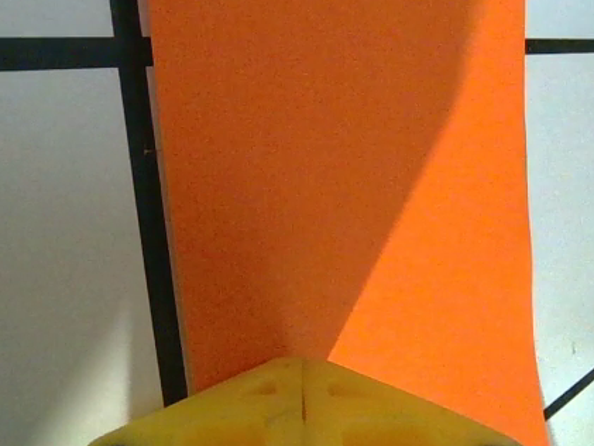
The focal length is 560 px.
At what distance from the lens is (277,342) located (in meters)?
0.094

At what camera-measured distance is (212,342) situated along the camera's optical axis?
0.282 ft

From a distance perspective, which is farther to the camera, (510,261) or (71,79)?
(510,261)

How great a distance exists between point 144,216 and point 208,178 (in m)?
0.011

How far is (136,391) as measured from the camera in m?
0.079

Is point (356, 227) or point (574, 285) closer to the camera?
point (356, 227)

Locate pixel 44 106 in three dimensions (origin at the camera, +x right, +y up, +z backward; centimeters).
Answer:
(-3.1, 1.4, -6.7)

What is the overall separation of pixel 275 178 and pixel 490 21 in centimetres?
7.0

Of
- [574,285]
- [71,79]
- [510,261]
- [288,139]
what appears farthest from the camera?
[574,285]

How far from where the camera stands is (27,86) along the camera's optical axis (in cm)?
6.6

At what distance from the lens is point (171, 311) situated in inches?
3.21

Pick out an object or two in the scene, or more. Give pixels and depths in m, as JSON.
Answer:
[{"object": "orange paper sheet", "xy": [333, 126], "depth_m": 0.097}]

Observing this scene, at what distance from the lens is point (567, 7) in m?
0.148

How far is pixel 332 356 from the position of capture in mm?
102

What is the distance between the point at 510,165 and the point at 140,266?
0.095m

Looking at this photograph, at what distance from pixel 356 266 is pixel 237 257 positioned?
26 mm

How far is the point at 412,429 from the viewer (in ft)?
0.238

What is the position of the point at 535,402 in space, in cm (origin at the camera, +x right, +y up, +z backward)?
(6.4, -4.8, -15.3)
